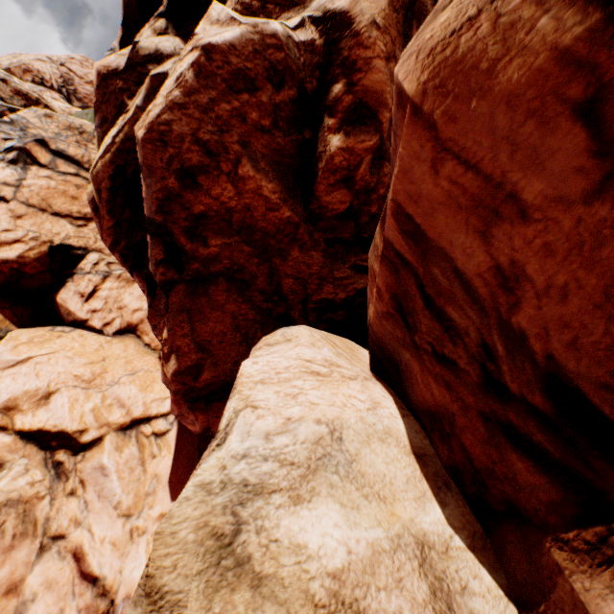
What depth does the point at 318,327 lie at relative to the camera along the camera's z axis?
7.40m

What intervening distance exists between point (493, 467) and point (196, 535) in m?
2.99

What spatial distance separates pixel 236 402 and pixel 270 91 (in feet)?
16.8

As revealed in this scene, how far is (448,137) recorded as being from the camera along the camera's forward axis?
2426 mm

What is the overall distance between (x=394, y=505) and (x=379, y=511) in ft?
0.83

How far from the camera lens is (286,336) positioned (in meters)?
5.27

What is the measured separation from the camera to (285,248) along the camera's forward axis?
6.52 m

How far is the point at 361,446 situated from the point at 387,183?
5321 mm

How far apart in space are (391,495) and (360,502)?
18.1 inches

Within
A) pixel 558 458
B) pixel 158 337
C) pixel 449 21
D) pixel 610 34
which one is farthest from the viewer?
pixel 158 337

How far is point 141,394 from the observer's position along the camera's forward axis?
14.6m

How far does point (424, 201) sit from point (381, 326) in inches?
80.6

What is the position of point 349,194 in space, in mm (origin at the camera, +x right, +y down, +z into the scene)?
(841, -2222, 6051)

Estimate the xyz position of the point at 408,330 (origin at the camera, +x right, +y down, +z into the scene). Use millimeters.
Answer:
(1282, 298, 3889)

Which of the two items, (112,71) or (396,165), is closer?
(396,165)

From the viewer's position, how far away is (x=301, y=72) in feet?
18.0

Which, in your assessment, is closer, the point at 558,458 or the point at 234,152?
the point at 558,458

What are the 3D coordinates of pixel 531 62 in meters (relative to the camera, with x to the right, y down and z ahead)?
(1.48, -1.61, 2.02)

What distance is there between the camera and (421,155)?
2.65 m

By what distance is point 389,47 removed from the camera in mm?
5367

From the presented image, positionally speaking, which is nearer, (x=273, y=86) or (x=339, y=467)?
(x=339, y=467)

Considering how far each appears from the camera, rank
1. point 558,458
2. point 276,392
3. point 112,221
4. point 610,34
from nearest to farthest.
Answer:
point 610,34, point 558,458, point 276,392, point 112,221

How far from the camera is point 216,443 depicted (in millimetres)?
3414
